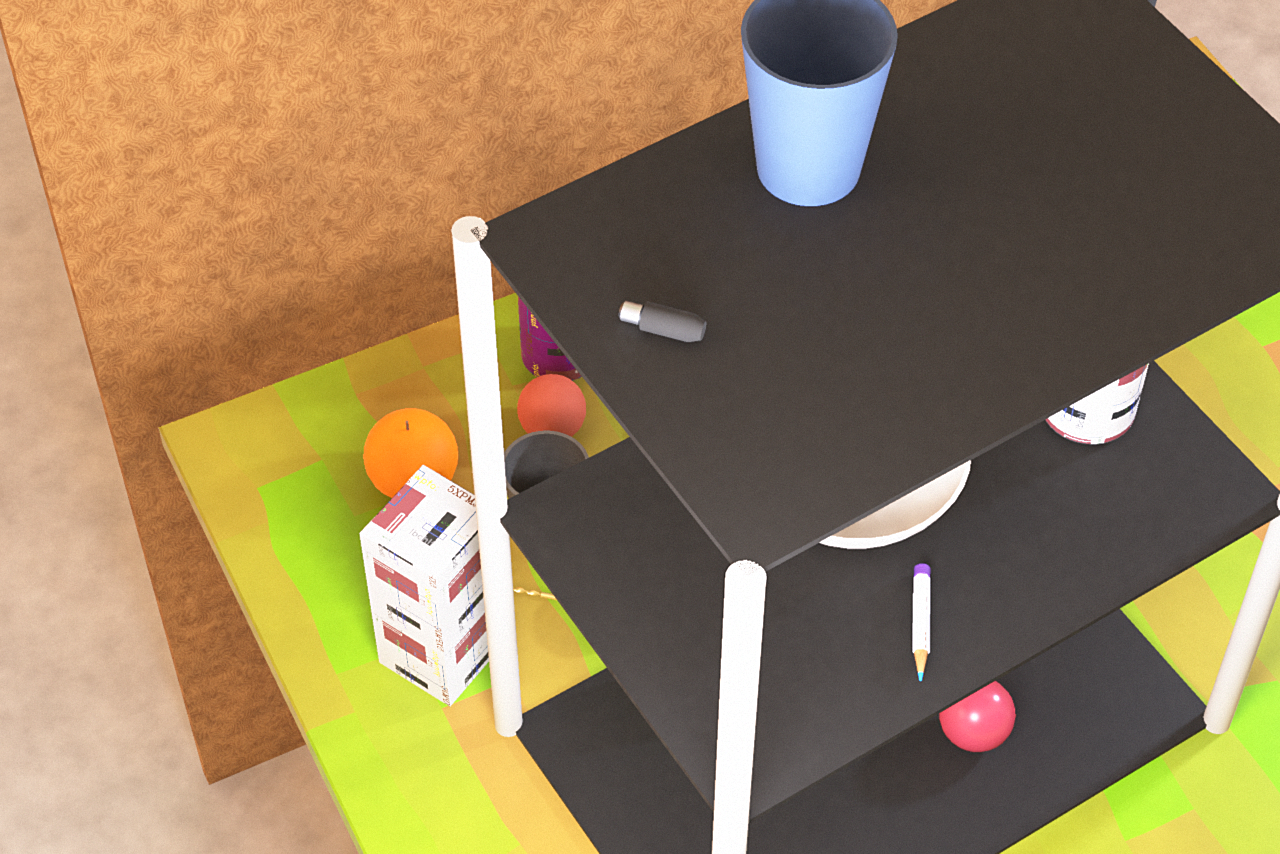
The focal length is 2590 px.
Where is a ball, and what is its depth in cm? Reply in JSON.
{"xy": [551, 405], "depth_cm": 210.3}
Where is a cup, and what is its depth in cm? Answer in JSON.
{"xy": [810, 119], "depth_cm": 146.3}
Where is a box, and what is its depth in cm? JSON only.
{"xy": [428, 585], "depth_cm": 186.6}
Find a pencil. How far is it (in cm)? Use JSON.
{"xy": [921, 616], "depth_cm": 168.9}
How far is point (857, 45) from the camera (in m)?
1.510
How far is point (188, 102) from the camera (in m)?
2.182
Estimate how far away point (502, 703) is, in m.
1.940
